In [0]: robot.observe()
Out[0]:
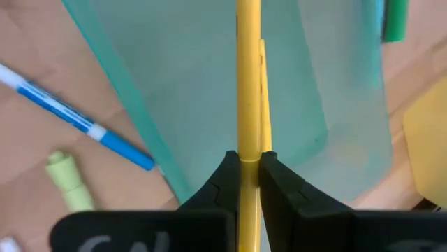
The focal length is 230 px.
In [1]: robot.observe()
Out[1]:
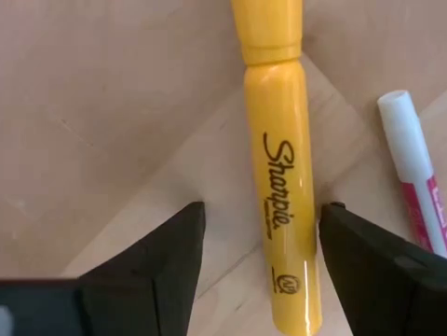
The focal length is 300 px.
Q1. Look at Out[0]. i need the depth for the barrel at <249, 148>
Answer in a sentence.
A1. That's 9.5 cm.

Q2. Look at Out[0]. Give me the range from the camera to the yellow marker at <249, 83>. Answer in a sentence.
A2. It's roughly 9.1 cm from the lens.

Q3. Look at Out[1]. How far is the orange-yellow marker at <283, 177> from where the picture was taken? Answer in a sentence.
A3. That's 8.4 cm.

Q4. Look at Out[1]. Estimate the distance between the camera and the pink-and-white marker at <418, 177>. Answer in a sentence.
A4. Its depth is about 9.3 cm.

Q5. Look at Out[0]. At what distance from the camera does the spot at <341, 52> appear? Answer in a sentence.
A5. The camera is 24.8 cm from the spot at <341, 52>.

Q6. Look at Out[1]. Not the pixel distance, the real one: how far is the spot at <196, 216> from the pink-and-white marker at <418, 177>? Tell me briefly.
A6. Estimated: 7.0 cm.

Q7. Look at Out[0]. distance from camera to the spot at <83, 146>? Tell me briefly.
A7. Estimated at 17.6 cm.

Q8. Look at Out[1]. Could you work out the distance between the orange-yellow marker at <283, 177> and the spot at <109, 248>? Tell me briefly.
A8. About 6.6 cm, straight-line.

